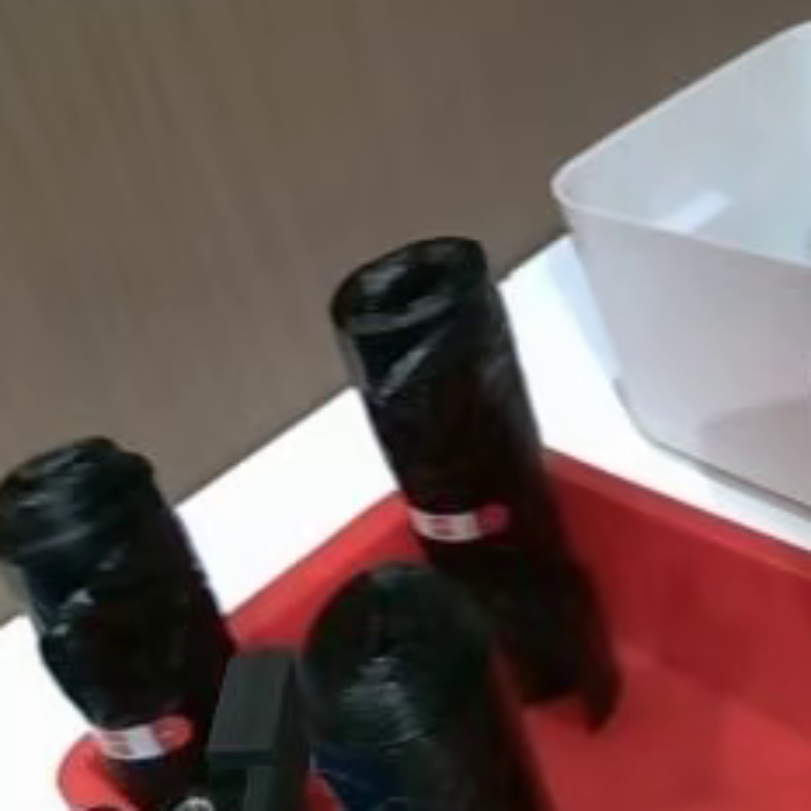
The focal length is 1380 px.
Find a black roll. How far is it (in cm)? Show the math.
Pixel: (422, 325)
Edges: (412, 512), (544, 469)
Size in the image = sqrt((544 - 412)**2 + (512 - 469)**2) = 139 px
True size ~ 4.0 cm
Depth = focal length * true size / size in the image = 1380 * 4.0 / 139 = 39.7 cm
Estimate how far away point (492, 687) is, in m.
0.250
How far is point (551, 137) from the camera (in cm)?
72.7
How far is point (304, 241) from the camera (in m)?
0.626
